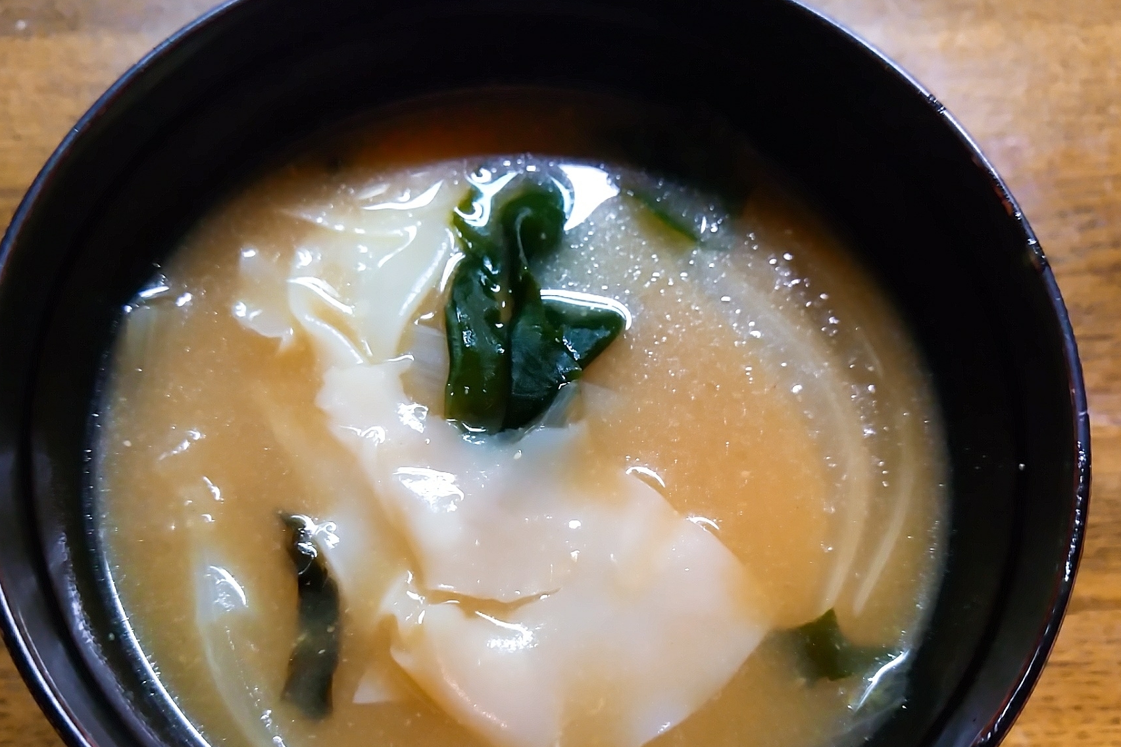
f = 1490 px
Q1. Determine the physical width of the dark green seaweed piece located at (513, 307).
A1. approximately 1.9 centimetres

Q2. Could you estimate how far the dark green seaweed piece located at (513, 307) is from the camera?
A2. approximately 16.3 centimetres

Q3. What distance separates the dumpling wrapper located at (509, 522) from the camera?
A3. approximately 15.7 centimetres

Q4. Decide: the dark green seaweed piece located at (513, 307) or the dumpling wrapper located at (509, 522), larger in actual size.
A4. the dumpling wrapper

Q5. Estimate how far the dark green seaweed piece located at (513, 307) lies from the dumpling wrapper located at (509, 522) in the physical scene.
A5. approximately 2.4 centimetres

